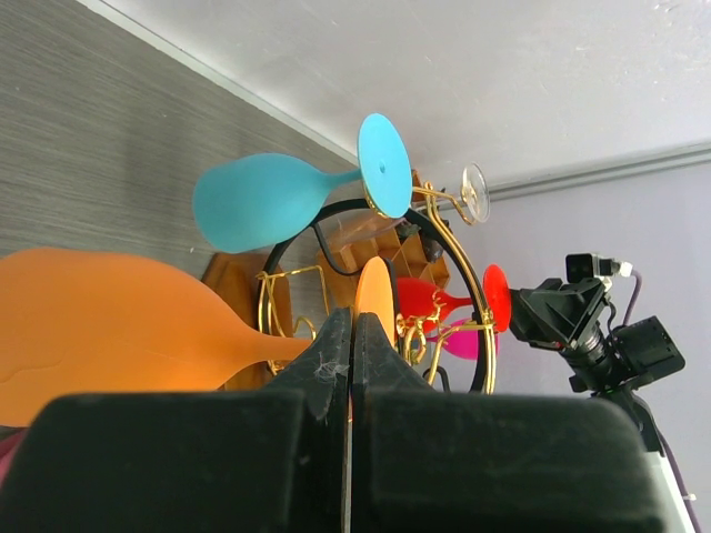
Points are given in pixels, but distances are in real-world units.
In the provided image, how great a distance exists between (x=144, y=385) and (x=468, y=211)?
0.388 m

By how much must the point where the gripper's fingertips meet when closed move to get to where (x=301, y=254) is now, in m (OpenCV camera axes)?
(-0.076, -0.036, 0.480)

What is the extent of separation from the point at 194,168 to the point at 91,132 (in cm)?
11.2

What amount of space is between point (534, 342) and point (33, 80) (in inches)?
22.78

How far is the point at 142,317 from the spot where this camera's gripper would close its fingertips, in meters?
0.086

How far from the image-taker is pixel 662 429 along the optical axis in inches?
30.82

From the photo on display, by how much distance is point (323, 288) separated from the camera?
2.177 ft

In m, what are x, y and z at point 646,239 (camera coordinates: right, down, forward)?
(0.563, -0.056, 0.835)

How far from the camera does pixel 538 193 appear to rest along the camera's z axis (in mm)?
952

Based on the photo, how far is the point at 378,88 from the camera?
0.597 m

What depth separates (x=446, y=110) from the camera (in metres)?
0.658

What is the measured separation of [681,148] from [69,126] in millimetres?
967

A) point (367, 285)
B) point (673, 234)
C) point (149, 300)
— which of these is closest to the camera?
point (367, 285)

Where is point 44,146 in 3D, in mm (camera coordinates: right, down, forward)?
(-261, -103, 361)

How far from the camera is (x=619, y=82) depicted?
0.597 m

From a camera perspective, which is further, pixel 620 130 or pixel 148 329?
pixel 620 130

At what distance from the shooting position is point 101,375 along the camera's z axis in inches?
6.51

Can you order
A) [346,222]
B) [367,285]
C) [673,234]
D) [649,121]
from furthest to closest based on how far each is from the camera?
[673,234], [649,121], [346,222], [367,285]

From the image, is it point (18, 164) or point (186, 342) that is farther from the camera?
point (18, 164)

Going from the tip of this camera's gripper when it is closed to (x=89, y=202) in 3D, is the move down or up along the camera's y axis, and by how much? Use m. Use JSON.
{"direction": "up", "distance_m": 0.076}

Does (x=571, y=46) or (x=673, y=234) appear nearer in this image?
(x=571, y=46)

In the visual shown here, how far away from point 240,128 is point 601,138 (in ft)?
2.038

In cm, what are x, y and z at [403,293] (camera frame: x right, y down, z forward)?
(5.7, 3.0, 51.2)

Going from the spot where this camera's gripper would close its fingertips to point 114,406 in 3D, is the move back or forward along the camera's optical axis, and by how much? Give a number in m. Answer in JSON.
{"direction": "back", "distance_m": 0.116}

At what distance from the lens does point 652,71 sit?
1.883 ft

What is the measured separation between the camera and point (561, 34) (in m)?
0.501

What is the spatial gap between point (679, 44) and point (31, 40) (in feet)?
2.270
